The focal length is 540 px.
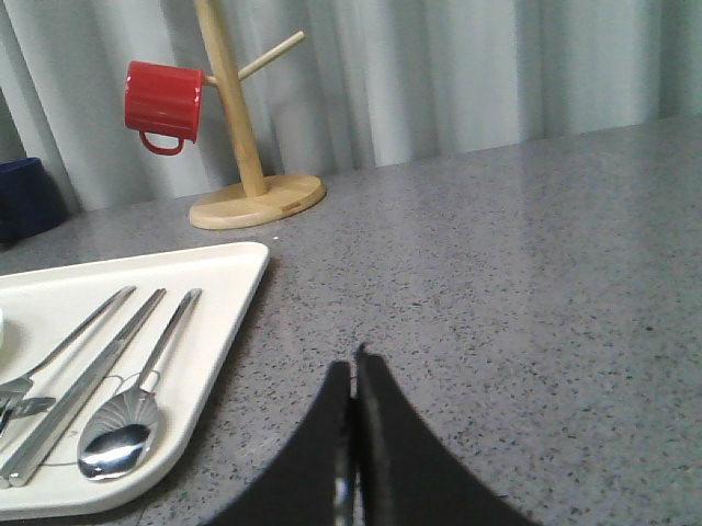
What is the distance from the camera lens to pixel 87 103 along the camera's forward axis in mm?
665

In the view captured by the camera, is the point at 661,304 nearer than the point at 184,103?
Yes

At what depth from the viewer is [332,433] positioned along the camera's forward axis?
0.272 ft

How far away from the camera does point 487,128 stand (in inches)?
25.56

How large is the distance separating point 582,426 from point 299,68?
509 mm

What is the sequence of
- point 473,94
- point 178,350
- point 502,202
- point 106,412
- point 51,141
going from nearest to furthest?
point 106,412
point 178,350
point 502,202
point 473,94
point 51,141

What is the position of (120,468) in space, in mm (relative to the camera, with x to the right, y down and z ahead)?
(-100, 96, 240)

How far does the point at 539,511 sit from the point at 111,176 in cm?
64.6

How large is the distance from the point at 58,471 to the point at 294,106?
477 mm

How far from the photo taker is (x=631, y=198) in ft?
1.424

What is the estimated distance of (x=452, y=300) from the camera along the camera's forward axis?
0.334 meters

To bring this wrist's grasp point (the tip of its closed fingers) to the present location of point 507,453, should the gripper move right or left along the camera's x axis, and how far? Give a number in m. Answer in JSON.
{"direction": "right", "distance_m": 0.061}

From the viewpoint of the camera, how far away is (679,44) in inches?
23.94

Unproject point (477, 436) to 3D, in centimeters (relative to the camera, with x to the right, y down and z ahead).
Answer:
(5.5, 7.8, 22.8)

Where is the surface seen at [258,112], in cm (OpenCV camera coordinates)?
(-10.7, -16.5, 64.8)

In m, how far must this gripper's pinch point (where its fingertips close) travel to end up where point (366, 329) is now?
0.205

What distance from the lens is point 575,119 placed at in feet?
2.113

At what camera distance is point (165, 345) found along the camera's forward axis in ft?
1.094

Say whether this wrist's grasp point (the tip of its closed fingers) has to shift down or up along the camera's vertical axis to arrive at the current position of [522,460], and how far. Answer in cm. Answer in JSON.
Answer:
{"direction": "down", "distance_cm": 5.0}

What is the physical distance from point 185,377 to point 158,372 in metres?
0.022

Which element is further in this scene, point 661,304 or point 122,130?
point 122,130

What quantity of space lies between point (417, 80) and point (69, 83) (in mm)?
415

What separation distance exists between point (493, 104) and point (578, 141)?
0.105 m

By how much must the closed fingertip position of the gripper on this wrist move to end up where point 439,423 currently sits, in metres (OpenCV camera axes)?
(0.037, 0.044, 0.123)

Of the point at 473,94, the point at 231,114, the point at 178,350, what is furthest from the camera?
the point at 473,94

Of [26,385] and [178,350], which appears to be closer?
[26,385]

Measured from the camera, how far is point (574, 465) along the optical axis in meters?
0.207
